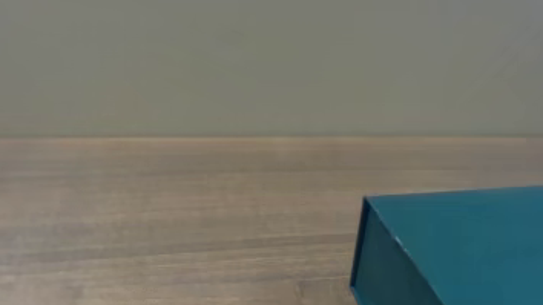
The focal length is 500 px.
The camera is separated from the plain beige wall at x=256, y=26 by 58.1 centimetres.
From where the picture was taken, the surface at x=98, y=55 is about 57.4 centimetres away.
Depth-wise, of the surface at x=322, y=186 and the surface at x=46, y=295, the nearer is the surface at x=46, y=295.
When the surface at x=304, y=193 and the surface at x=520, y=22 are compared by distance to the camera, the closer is the surface at x=304, y=193.
